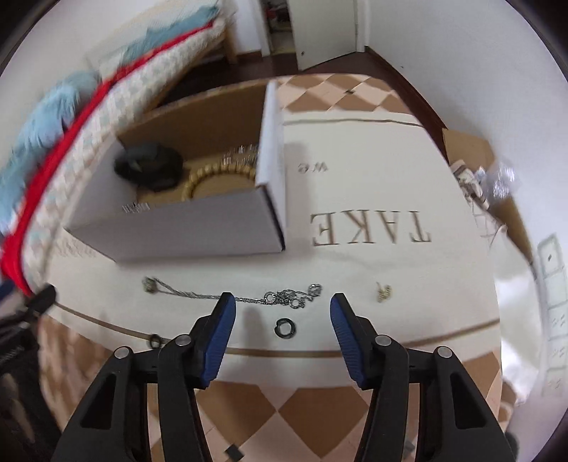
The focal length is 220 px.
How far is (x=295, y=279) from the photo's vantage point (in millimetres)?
146

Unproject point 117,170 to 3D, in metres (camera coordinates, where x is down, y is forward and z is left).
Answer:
(-0.074, 0.173, 0.174)

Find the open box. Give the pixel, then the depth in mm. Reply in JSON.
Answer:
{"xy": [199, 227], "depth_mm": 120}

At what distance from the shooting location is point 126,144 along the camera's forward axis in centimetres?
17.8

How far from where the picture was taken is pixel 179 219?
0.364 ft

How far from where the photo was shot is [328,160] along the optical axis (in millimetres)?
189

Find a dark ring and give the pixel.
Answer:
(284,325)

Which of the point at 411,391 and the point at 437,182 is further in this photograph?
the point at 437,182

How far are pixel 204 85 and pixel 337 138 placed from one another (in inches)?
67.75

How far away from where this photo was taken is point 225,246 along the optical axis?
5.69 inches

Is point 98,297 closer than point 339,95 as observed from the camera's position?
Yes

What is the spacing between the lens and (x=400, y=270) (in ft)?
0.45

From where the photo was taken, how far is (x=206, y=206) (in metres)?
0.10

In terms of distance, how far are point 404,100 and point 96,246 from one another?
1.43m

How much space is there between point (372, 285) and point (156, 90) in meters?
0.85

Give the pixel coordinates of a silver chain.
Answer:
(254,301)

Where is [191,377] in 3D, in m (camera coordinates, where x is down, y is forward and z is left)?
(0.049, 0.062, 0.033)

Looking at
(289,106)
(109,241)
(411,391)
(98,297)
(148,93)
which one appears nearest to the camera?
(411,391)

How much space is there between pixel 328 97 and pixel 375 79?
122 mm

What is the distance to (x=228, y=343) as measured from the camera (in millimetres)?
133
